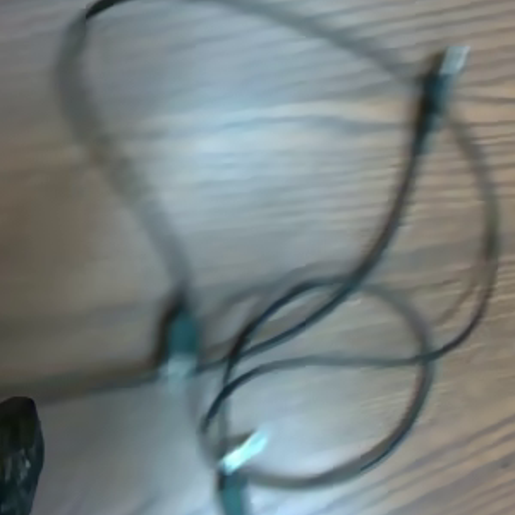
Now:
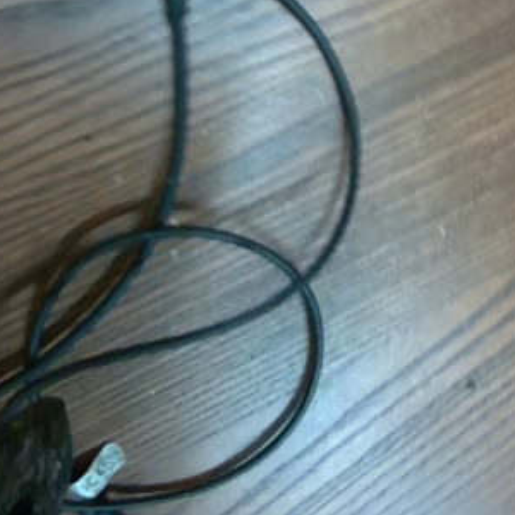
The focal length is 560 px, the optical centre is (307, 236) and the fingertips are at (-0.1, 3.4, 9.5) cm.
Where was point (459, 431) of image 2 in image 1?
[487, 500]
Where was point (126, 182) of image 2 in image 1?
[346, 246]
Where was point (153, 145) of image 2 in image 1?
[371, 227]
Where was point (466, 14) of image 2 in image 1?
out of view
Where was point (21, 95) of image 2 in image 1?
[308, 170]
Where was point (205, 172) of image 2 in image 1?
[394, 256]
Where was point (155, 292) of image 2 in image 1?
[335, 328]
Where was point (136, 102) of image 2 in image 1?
[371, 197]
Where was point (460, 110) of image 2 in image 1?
out of view
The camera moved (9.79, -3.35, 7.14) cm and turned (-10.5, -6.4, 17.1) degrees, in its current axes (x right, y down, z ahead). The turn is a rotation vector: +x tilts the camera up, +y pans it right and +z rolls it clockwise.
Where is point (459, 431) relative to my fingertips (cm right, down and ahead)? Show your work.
In image 1: (487, 500)
Lens distortion: small
Without the rotation = (487, 500) rotated by (10.5, 6.4, -17.1) degrees = (601, 323)
Parallax in x = 601 - 459 = 142 px
Pixels from centre = 601 - 307 = 294 px
Depth = (focal length × move right - pixels from centre × move ahead) / parallax = (560 × 9.79 - 294 × 7.14) / 142 = (5482.4 - 2099.16) / 142 = 3383.24 / 142 = 23.8 cm
Right of the camera = (x - centre x) × depth / focal length = (459 - 307) × 23.8 / 560 = 6.5 cm
Down from the camera = (y - centre y) × depth / focal length = (431 - 236) × 23.8 / 560 = 8.3 cm
Offset = (right, down, depth) - fingertips = (6.5, 8.3, 23.8) - (-0.1, 3.4, 9.5) = (6.6, 4.9, 14.3) cm
Would the fingertips close on that exact spot? no
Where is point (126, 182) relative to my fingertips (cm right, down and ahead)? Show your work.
In image 1: (346, 246)
Lens distortion: small
Without the rotation = (346, 246) rotated by (10.5, 6.4, -17.1) degrees = (396, 121)
Parallax in x = 396 - 126 = 270 px
Pixels from centre = 396 - 307 = 89 px
Depth = (focal length × move right - pixels from centre × move ahead) / parallax = (560 × 9.79 - 89 × 7.14) / 270 = (5482.4 - 635.46) / 270 = 4846.94 / 270 = 18.0 cm
Right of the camera = (x - centre x) × depth / focal length = (126 - 307) × 18.0 / 560 = -5.8 cm
Down from the camera = (y - centre y) × depth / focal length = (182 - 236) × 18.0 / 560 = -1.7 cm
Offset = (right, down, depth) - fingertips = (-5.8, -1.7, 18.0) - (-0.1, 3.4, 9.5) = (-5.7, -5.1, 8.5) cm
Would the fingertips close on that exact spot? no
